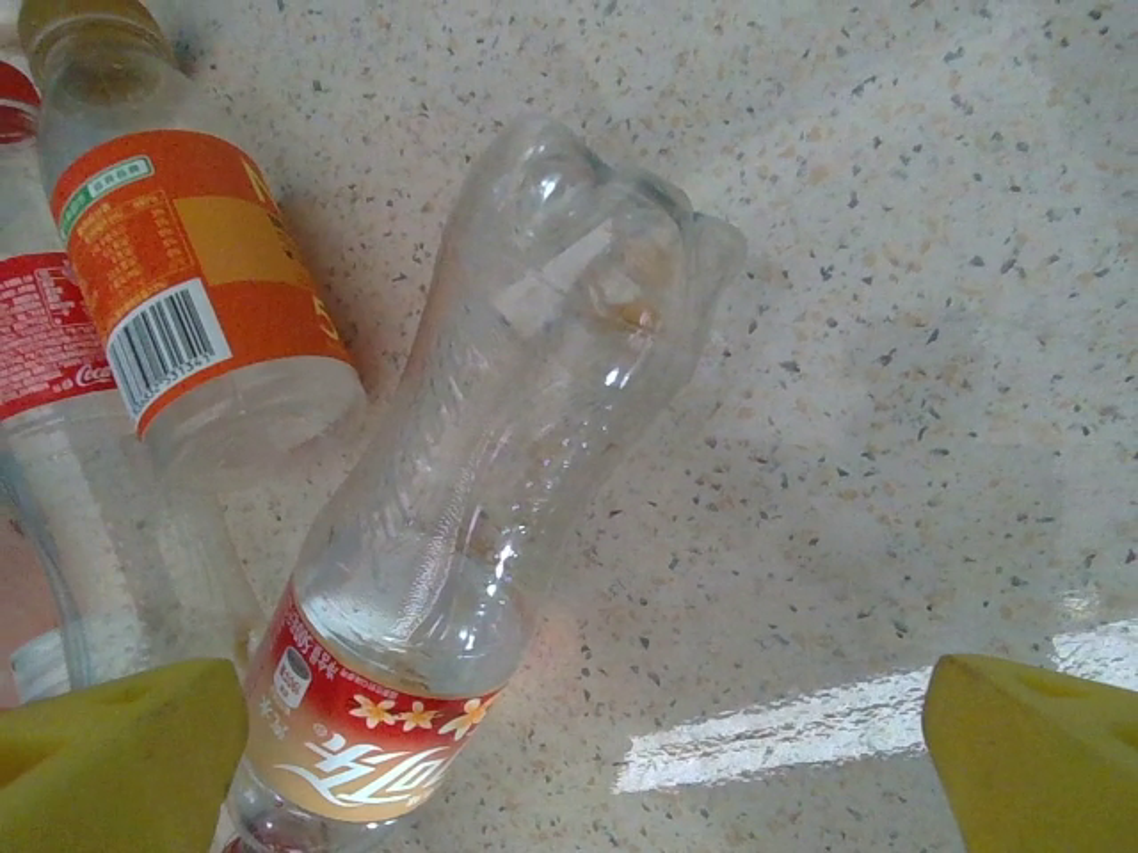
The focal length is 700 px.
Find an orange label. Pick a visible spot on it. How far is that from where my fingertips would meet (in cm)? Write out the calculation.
Where the fingertips would meet: at (581, 692), depth: about 9.3 cm
Orange label: at (200, 292), depth: about 17.2 cm
Ahead = object depth - fingertip depth = 17.2 - 9.3 = 7.9 cm
Right of the fingertips: about -9.4 cm
Down from the fingertips: about -7.0 cm
Distance = sqrt(ahead^2 + right^2 + down^2) = sqrt(7.9^2 + (-9.4)^2 + (-7.0)^2) = 14.1 cm
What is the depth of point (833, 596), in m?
0.167
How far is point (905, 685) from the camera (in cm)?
16.2
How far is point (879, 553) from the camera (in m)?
0.162
